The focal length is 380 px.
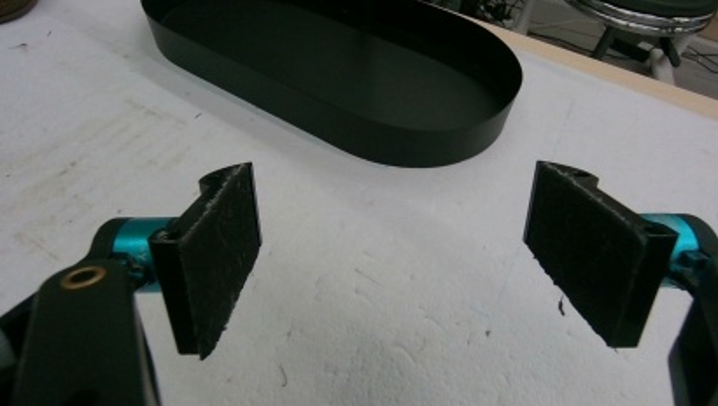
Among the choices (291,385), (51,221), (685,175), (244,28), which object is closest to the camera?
(291,385)

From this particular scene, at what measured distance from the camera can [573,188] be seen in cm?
9.2

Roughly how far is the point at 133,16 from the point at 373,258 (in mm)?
304

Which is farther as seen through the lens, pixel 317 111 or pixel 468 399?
pixel 317 111

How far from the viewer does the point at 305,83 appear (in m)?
0.276

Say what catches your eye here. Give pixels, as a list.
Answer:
- black tray (256,69)

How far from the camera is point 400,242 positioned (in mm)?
193

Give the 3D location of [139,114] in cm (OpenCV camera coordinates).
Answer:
(-14.0, -5.6, 24.3)

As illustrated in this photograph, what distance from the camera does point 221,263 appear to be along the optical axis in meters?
0.085

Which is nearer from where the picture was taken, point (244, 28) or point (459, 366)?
point (459, 366)

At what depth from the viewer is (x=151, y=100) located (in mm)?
252

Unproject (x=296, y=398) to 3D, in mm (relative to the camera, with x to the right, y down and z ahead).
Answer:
(-24, 74, 144)

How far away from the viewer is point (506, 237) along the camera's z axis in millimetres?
200

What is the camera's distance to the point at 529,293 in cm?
17.9

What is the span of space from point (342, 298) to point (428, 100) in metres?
0.165

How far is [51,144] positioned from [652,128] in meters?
0.393

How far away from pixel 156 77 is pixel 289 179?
0.454 feet

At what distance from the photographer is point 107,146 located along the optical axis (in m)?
0.223
